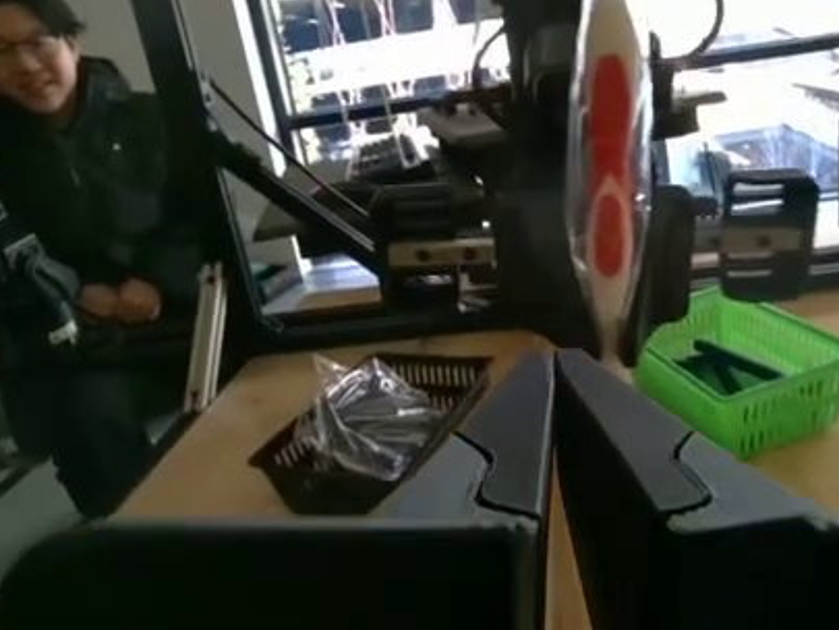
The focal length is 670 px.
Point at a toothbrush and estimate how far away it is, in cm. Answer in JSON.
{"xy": [610, 183], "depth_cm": 17.9}
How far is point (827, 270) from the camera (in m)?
0.66
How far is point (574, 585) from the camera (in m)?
0.35
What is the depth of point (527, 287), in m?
0.26
